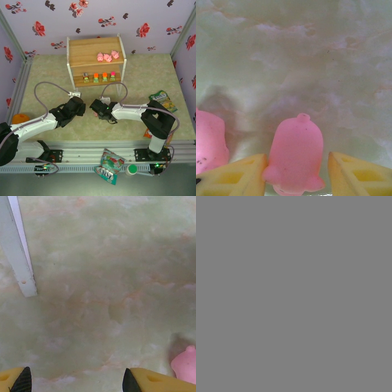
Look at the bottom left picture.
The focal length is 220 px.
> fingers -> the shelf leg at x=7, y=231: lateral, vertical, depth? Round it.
left by 4 centimeters, up by 5 centimeters, forward by 5 centimeters
